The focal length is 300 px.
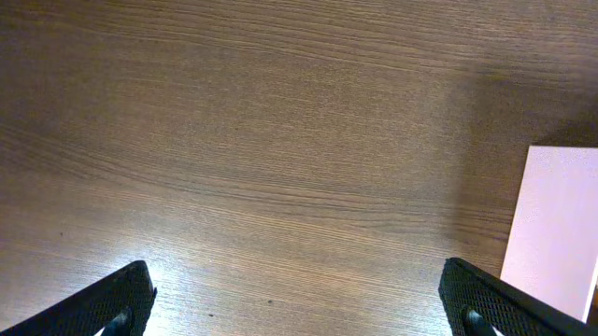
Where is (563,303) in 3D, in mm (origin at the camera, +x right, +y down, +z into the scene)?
(203, 104, 232)

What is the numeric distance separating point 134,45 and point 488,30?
37.5 centimetres

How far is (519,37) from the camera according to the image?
295mm

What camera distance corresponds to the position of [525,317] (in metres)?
0.061

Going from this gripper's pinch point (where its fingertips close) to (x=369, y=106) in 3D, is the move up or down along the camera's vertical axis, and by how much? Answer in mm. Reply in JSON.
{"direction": "up", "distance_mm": 99}

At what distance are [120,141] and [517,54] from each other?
1.429 ft

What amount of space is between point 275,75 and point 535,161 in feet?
0.895

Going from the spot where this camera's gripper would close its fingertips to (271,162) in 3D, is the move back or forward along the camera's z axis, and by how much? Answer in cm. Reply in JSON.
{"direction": "forward", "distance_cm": 23.9}

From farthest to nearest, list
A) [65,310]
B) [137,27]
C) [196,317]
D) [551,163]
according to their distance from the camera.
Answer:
[196,317] → [137,27] → [551,163] → [65,310]

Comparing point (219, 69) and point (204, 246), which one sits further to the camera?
point (204, 246)

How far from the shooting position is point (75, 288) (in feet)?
1.238

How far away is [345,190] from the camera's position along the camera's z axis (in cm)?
32.8

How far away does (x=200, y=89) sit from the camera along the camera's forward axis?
335mm

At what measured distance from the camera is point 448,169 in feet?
1.031

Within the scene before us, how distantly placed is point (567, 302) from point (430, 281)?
119mm

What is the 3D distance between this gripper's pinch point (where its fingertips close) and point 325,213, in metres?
0.240

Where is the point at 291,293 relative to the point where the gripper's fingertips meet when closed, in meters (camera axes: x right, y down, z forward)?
(-0.010, 0.109, 0.251)

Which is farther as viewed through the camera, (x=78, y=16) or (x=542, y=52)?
(x=78, y=16)

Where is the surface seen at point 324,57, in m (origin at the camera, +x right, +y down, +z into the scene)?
(0.025, -0.117, 0.317)

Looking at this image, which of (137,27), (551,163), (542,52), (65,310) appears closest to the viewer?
(65,310)

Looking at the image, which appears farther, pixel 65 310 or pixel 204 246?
pixel 204 246

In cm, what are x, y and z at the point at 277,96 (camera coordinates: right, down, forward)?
(-2.4, -7.8, 32.6)

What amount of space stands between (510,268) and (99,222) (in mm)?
460

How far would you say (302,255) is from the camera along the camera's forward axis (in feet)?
1.116

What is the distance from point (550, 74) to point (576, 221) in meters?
0.152

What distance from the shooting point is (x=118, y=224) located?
362 millimetres

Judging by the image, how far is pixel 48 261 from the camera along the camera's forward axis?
37.7 cm
